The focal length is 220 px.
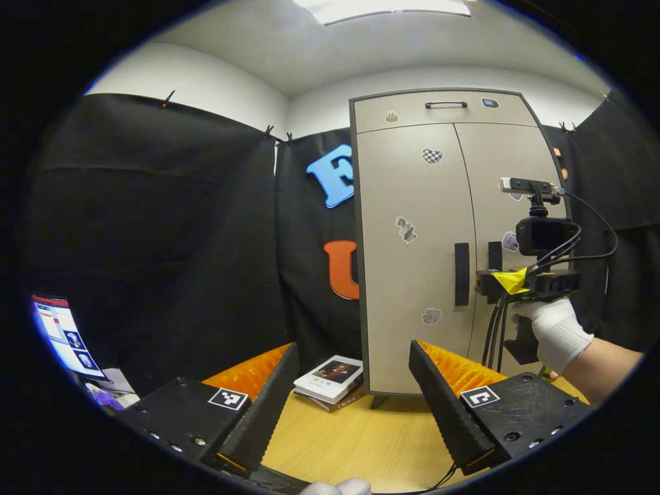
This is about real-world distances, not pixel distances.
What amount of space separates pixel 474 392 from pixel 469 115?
2.133 ft

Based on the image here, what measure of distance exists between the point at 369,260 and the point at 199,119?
1.226m

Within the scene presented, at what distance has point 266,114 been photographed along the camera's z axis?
64.73 inches

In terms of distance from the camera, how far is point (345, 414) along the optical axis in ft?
1.830

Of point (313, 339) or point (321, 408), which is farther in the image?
point (313, 339)

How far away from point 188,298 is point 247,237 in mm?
454

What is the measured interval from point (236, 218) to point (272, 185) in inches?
12.66

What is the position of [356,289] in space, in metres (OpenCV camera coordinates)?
(0.133, 0.243, 1.106)

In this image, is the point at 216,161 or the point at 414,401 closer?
the point at 414,401

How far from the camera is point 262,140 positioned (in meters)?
1.161

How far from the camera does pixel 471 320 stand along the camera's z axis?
0.419m

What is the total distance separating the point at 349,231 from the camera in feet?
3.726

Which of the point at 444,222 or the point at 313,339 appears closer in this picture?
the point at 444,222

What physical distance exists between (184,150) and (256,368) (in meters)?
1.174

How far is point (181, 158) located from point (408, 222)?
1.072 meters

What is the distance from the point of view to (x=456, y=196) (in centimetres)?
43.1

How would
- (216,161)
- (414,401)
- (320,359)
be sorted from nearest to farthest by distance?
1. (414,401)
2. (216,161)
3. (320,359)

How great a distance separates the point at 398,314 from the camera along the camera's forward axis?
0.494 m

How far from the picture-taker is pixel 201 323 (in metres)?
0.837

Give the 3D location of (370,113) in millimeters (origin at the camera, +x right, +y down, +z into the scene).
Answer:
(99, -430, 508)

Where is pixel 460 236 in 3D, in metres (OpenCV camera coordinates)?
(0.291, -0.028, 0.431)

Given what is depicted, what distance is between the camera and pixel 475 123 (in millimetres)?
388

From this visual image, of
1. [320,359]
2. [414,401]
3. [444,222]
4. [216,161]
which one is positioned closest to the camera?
[444,222]
